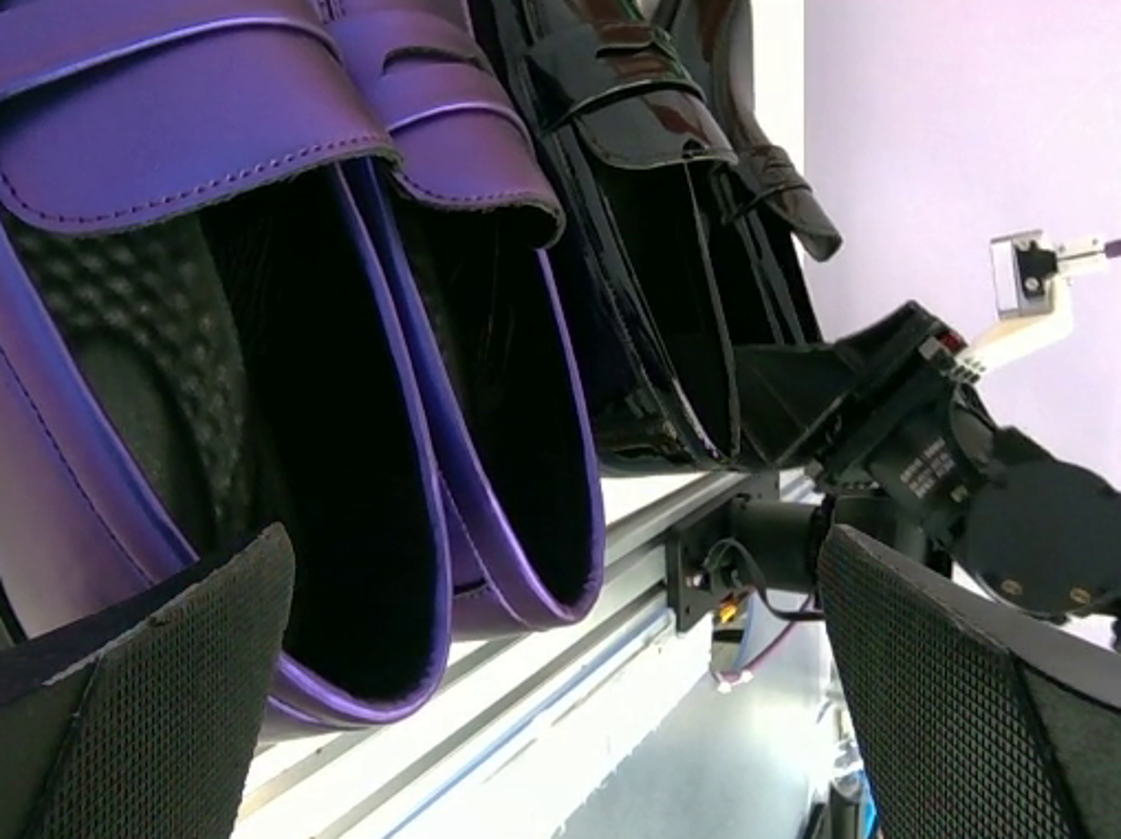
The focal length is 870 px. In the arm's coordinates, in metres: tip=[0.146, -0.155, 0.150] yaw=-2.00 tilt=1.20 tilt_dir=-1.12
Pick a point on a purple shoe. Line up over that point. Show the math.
Purple shoe: pixel (113, 102)
Spot straight below the gripper: (171, 493)
Gap right in the picture ~ -0.038 m
Gap up in the picture ~ 0.074 m
Picture right, in the arm's axes = (cos(yaw), sin(yaw)) = (cos(-2.00), sin(-2.00)) = (-0.416, -0.909)
Picture up, in the arm's axes = (-sin(yaw), cos(yaw)) = (0.909, -0.416)
Move = gap right * picture right + gap up * picture up = -0.038 * (-0.416, -0.909) + 0.074 * (0.909, -0.416) = (0.083, 0.004) m
New position = tip + move = (0.146, -0.155) + (0.083, 0.004) = (0.229, -0.151) m
Distance to move = sqrt(0.083**2 + 0.004**2) = 0.083 m
Already lined up (within 0.02 m)? 0.083 >= 0.02, so no
